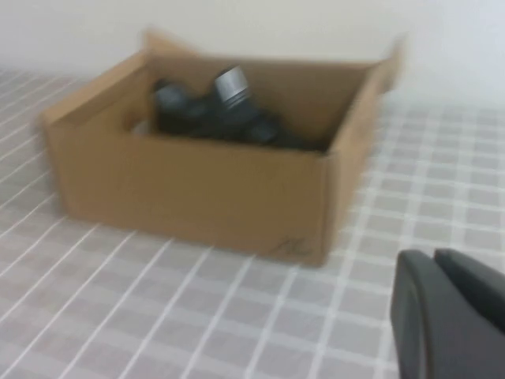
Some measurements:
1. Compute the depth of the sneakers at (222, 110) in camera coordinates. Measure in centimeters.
~56.7 centimeters
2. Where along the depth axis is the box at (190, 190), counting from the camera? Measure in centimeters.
~47.5 centimeters
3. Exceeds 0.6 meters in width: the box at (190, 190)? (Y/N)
N
